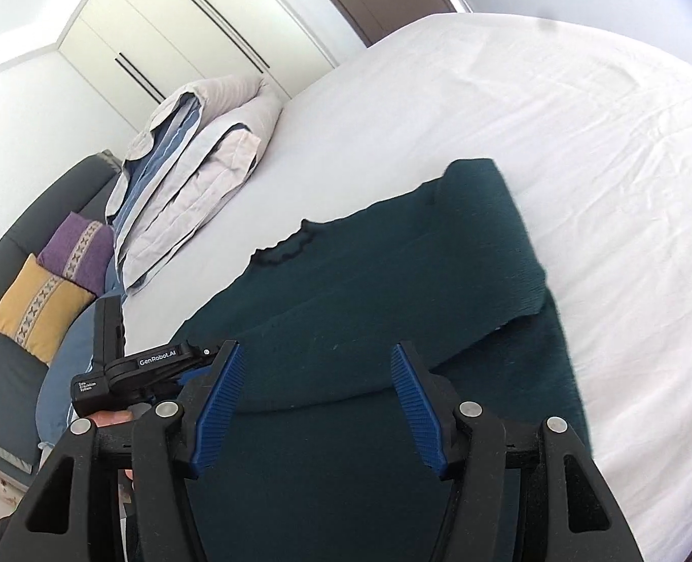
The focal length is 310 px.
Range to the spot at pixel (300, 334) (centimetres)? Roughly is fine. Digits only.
30

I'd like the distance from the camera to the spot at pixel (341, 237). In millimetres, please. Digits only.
362

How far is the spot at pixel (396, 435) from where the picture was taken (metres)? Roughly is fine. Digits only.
0.19

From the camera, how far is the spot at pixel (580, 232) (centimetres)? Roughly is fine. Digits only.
20

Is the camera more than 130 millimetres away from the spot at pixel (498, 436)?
No

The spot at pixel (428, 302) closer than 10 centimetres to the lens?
No

